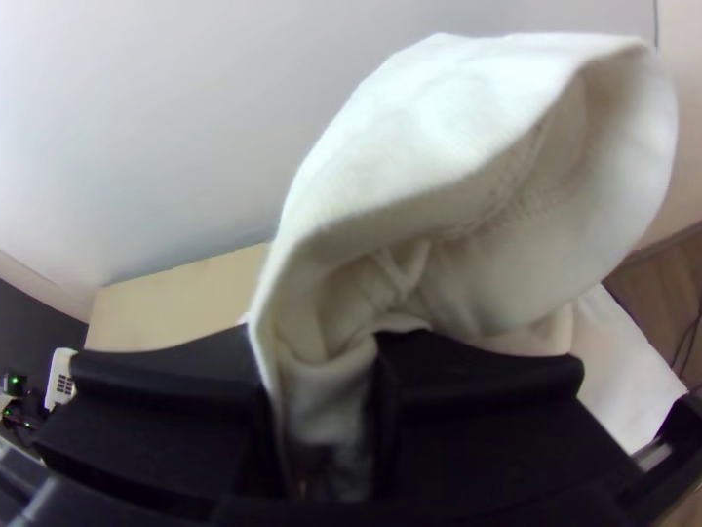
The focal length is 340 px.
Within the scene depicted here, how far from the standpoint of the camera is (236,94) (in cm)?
37.1

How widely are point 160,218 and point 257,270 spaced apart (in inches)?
10.15

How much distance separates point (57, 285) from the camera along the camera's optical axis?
0.997 m

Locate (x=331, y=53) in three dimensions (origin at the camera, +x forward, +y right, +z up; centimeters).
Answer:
(33.0, -1.9, 24.0)

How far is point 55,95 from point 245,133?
0.331 meters

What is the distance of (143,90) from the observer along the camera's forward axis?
0.343 metres

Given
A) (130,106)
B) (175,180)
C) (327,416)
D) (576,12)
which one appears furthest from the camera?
(175,180)

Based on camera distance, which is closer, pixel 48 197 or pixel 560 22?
pixel 560 22

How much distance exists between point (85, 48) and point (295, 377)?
1.591 ft

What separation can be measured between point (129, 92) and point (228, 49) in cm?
16.7

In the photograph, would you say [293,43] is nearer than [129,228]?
Yes

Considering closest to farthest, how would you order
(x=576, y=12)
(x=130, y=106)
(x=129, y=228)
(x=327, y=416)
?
(x=327, y=416), (x=576, y=12), (x=130, y=106), (x=129, y=228)

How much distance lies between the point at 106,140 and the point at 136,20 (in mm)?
234

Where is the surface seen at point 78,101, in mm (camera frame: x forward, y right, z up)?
(331, -408, 231)

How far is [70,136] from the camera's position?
0.386 metres

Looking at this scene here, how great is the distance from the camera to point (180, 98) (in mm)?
365

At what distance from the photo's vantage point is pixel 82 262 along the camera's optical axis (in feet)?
2.583

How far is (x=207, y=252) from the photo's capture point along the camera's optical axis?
0.725m

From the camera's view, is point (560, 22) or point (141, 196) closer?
point (560, 22)

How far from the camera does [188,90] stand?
357 millimetres

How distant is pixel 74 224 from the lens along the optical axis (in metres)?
0.618

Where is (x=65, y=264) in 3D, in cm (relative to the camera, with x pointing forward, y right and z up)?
(81.4, -93.9, -3.9)

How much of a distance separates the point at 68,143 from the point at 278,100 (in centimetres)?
40.1
